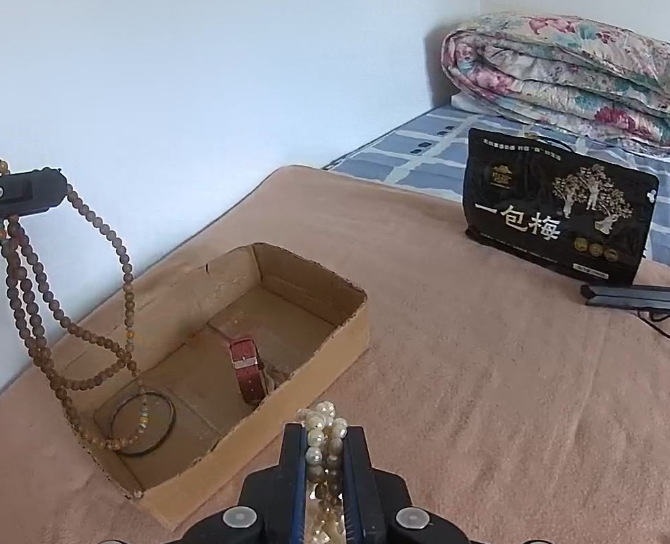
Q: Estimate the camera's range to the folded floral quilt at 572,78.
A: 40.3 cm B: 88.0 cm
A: B
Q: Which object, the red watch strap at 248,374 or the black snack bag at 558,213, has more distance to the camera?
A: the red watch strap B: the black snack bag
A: B
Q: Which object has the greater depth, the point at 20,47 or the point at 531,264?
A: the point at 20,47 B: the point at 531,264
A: B
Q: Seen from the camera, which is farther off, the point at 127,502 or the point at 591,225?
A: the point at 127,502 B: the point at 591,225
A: B
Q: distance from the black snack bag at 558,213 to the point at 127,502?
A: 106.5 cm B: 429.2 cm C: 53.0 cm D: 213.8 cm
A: C
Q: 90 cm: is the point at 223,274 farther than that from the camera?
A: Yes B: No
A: B
